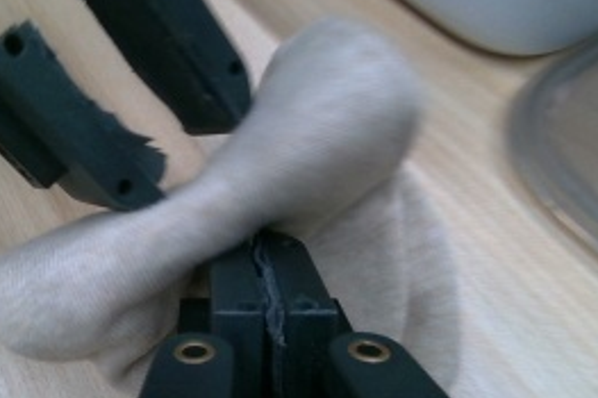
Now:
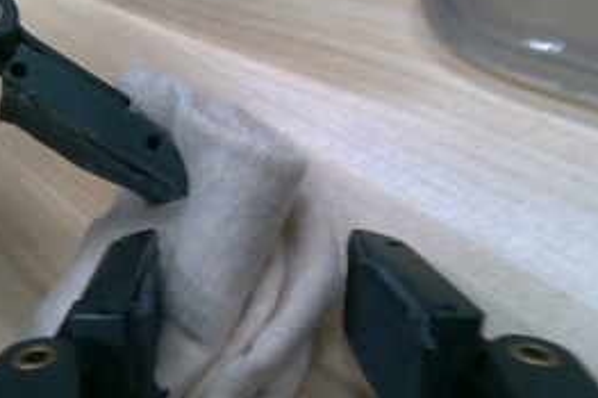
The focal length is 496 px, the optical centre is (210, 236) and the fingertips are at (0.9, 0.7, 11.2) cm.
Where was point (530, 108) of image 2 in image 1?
[564, 249]
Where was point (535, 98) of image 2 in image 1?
[570, 243]
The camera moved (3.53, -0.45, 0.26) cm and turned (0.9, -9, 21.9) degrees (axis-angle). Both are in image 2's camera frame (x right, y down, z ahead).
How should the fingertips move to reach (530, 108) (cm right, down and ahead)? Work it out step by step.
Same point in image 1: (564, 249)
Lens distortion: small
With the camera's turn undone = (564, 249) rotated by (-0.9, 9, -21.9) degrees = (672, 92)
Parallax in x = 672 - 530 = 142 px
Pixels from centre = 672 - 210 = 462 px
Depth = (focal length * move right - pixels from centre * move ahead) / parallax = (496 * 3.53 - 462 * 0.26) / 142 = (1750.88 - 120.12) / 142 = 1630.76 / 142 = 11.5 cm
Right of the camera = (x - centre x) * depth / focal length = (530 - 210) * 11.5 / 496 = 7.4 cm
Down from the camera = (y - centre y) * depth / focal length = (108 - 236) * 11.5 / 496 = -3.0 cm
Offset = (right, down, depth) - fingertips = (7.4, -3.0, 11.5) - (0.9, 0.7, 11.2) = (6.5, -3.7, 0.3) cm
Would closing now pinch that exact spot? no
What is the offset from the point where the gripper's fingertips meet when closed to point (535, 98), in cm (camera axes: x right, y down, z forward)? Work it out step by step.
Same point in image 1: (570, 243)
Lens distortion: small
With the camera's turn undone = (570, 243) rotated by (-0.9, 9, -21.9) degrees = (676, 83)
Parallax in x = 676 - 535 = 141 px
Pixels from centre = 676 - 210 = 466 px
Depth = (focal length * move right - pixels from centre * move ahead) / parallax = (496 * 3.53 - 466 * 0.26) / 141 = (1750.88 - 121.16) / 141 = 1629.72 / 141 = 11.6 cm
Right of the camera = (x - centre x) * depth / focal length = (535 - 210) * 11.6 / 496 = 7.6 cm
Down from the camera = (y - centre y) * depth / focal length = (98 - 236) * 11.6 / 496 = -3.2 cm
Offset = (right, down, depth) - fingertips = (7.6, -3.2, 11.6) - (0.9, 0.7, 11.2) = (6.7, -3.9, 0.4) cm
Would closing now pinch that exact spot? no
